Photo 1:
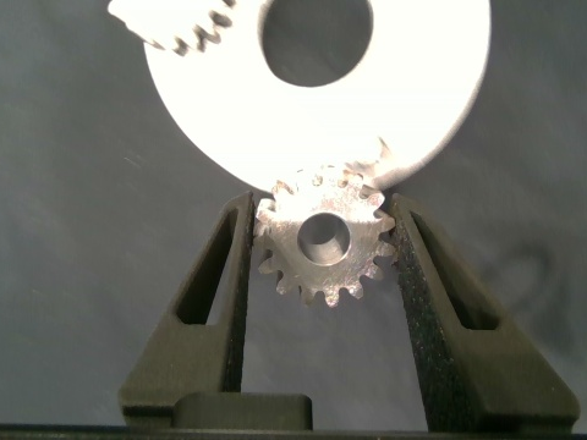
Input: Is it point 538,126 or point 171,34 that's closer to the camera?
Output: point 171,34
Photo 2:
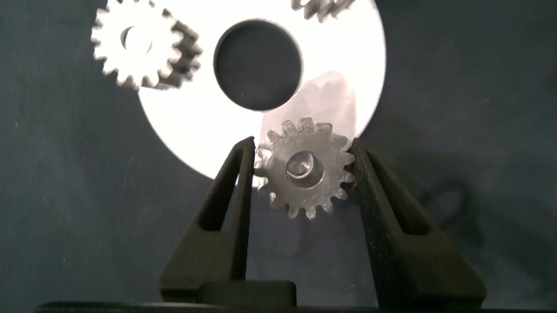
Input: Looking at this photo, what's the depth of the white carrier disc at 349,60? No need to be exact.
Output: 16 cm
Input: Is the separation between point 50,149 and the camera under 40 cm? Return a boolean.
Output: true
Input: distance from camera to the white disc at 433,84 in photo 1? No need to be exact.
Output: 17 cm
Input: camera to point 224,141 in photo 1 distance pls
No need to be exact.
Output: 17 cm
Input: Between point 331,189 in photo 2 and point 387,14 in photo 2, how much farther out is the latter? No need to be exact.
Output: 5 cm
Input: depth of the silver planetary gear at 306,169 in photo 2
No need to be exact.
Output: 12 cm
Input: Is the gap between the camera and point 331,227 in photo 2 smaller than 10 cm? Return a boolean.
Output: false
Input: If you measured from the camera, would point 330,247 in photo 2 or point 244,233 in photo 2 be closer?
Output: point 244,233 in photo 2
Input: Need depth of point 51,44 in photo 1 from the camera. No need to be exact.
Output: 17 cm
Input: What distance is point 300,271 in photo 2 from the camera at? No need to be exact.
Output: 18 cm
